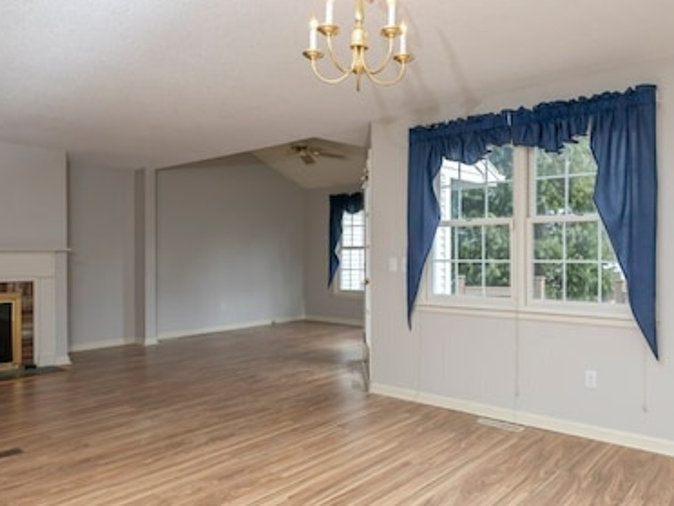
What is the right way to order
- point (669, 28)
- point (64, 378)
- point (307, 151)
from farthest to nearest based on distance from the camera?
1. point (307, 151)
2. point (64, 378)
3. point (669, 28)

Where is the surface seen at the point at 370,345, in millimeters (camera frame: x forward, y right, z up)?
(5241, 310, -875)

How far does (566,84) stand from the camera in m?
4.06

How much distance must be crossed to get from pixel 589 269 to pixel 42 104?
14.4ft

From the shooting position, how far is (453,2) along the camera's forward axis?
2807 mm

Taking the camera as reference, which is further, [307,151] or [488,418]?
[307,151]

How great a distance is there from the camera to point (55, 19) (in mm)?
2888

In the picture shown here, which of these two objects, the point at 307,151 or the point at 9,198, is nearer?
the point at 9,198

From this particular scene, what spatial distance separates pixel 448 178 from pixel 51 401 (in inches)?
154

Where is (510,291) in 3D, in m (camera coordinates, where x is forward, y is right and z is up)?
(4.39, 1.35, -0.30)

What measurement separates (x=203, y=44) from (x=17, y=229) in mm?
4115

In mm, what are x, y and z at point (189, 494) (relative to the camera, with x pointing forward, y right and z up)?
(2903, -787, -1282)

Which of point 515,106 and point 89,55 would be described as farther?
point 515,106

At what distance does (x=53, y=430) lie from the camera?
3.95 metres

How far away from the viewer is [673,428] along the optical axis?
3.56 metres

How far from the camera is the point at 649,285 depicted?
3614 mm

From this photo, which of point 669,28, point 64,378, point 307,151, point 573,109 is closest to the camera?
point 669,28

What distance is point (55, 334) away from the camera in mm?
6357

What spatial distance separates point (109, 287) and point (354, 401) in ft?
14.7

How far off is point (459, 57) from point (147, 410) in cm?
354

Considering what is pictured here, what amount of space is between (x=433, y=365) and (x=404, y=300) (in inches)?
24.5

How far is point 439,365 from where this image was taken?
4701 mm

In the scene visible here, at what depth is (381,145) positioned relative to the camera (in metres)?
5.14
